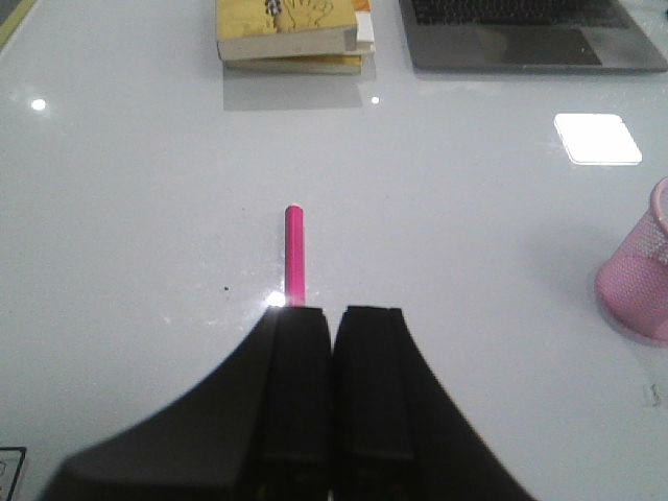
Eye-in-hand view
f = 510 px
Looking at pixel x=126, y=443 and pixel x=282, y=28, the camera sits closer to pixel x=126, y=443.
Between pixel x=219, y=419 and pixel x=413, y=125, the one that comes first in depth is pixel x=219, y=419.
Comparing pixel x=282, y=308 and pixel x=500, y=176, the smaller distance from the camera belongs to pixel x=282, y=308.
Relative to the camera, pixel x=220, y=159 sits at a depth of 0.491 meters.
The actual distance between pixel x=126, y=443 and pixel x=500, y=176 is close to 0.465 meters.
